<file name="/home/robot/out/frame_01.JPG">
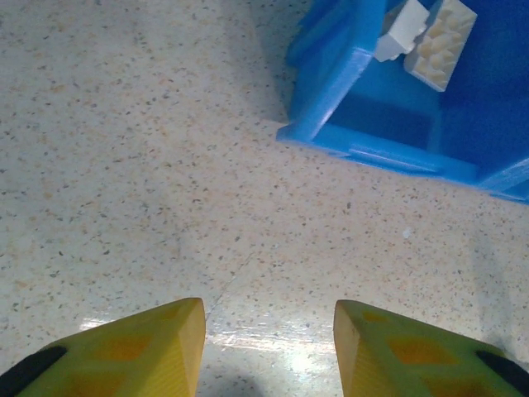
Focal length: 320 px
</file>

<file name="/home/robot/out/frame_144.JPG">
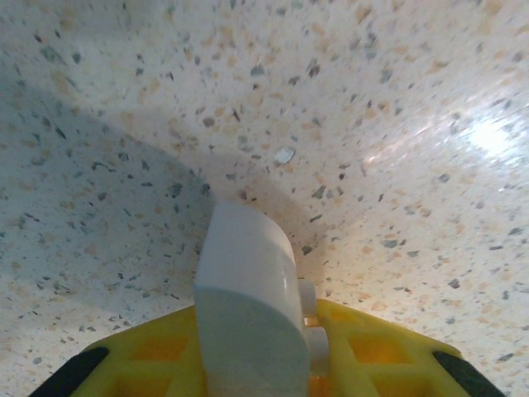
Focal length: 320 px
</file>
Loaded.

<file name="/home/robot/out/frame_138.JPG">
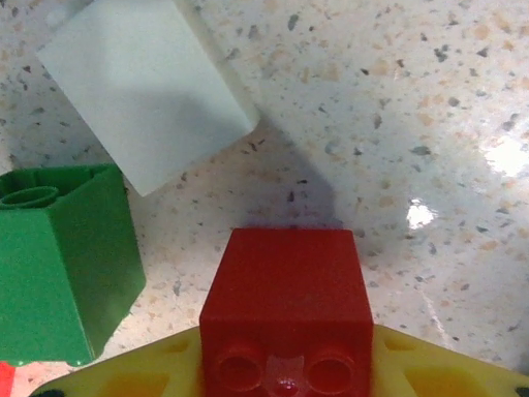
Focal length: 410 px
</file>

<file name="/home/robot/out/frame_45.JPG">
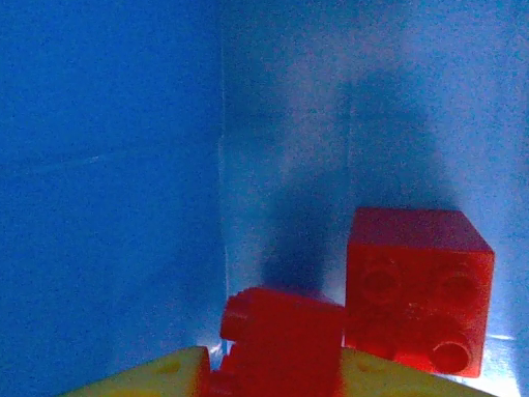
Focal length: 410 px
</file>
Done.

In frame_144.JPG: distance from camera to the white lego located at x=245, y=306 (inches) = 2
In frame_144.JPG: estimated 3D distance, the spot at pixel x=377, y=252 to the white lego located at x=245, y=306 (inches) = 2
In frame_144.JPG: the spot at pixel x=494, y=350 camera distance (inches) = 4
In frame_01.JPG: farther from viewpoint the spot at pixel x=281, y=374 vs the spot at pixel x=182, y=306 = spot at pixel x=281, y=374
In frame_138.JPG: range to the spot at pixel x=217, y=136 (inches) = 3
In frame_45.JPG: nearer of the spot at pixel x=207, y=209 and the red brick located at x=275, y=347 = red brick located at x=275, y=347
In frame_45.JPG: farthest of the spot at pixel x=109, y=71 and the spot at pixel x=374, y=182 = spot at pixel x=374, y=182
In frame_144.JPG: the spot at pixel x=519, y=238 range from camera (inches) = 3
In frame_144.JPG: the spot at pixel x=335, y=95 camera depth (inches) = 3
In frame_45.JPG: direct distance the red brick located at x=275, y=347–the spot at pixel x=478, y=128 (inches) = 3
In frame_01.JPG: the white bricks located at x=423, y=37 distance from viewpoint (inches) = 9
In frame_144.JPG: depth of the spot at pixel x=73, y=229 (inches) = 4
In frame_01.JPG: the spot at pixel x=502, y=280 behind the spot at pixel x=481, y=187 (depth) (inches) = 4
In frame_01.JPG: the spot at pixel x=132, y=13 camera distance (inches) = 8
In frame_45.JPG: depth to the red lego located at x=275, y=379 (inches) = 3
